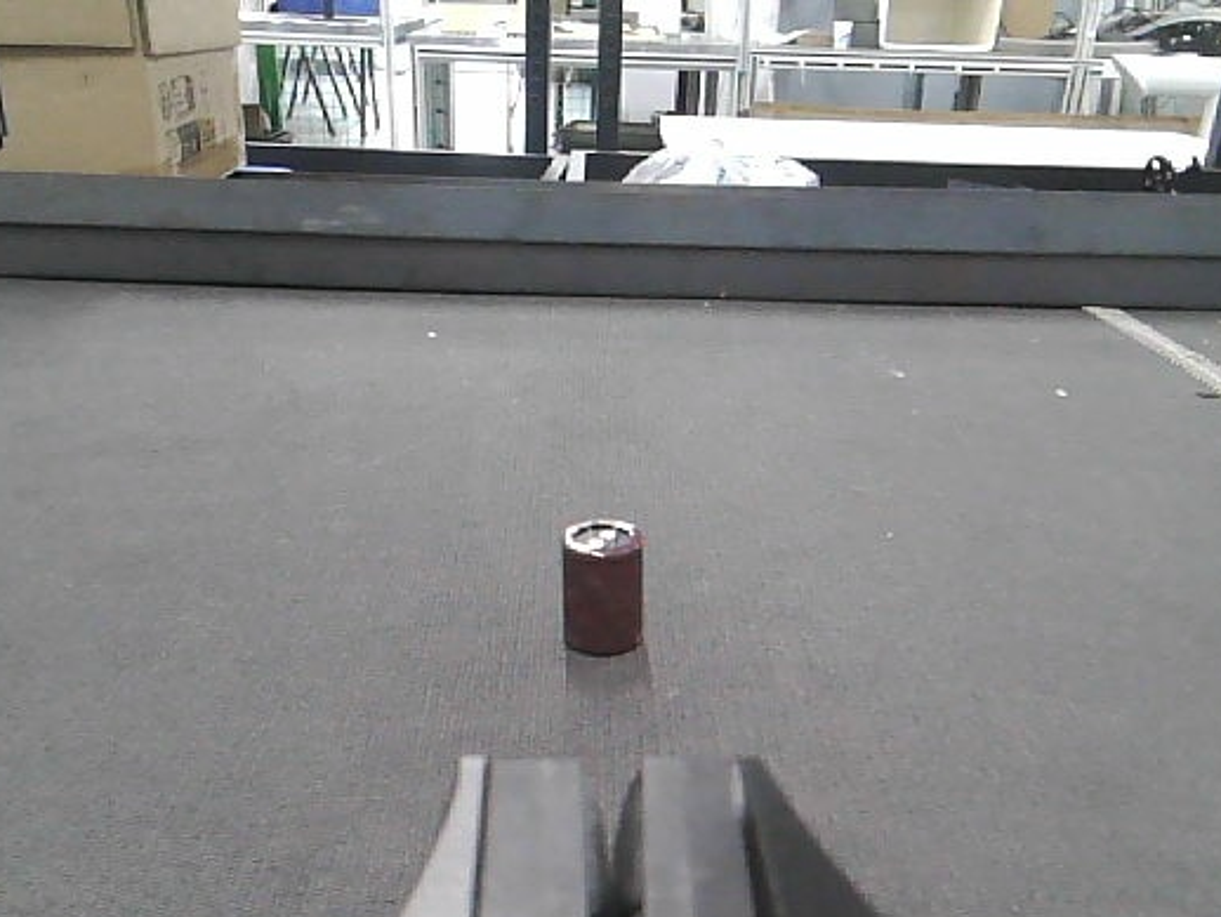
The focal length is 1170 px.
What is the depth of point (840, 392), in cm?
72.3
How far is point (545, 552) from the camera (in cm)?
51.2
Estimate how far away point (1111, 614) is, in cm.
47.9
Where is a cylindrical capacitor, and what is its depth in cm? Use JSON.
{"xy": [599, 588], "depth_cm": 42.1}
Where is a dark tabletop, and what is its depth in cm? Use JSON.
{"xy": [210, 592], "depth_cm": 46.6}
